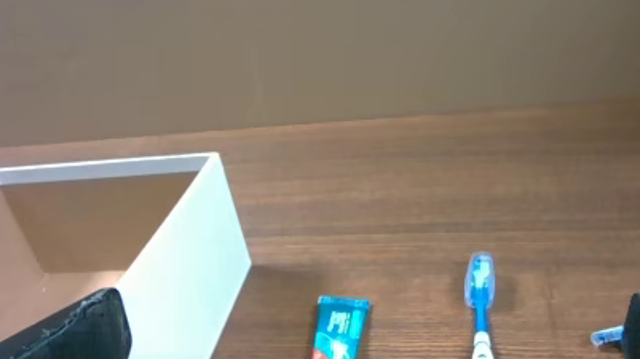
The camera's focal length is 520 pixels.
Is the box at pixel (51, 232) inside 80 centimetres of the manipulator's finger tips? Yep
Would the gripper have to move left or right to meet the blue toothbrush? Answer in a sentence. To center on the blue toothbrush, the arm must translate right.
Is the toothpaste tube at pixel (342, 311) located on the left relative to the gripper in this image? Yep
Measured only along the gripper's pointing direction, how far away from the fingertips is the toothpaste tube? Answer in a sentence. The forward offset of the toothpaste tube from the gripper's fingertips along the tool axis is 18.4 centimetres.
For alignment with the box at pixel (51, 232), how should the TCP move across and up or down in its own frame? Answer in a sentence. Move the gripper 26.4 centimetres to the left and 17.0 centimetres down.
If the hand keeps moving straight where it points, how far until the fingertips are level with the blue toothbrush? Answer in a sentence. Along where the gripper points, the separation between its tips and the blue toothbrush is 20.3 centimetres.
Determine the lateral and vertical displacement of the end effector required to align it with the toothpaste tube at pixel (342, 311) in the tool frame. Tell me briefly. You'd move 3.2 centimetres to the left and 17.8 centimetres down.
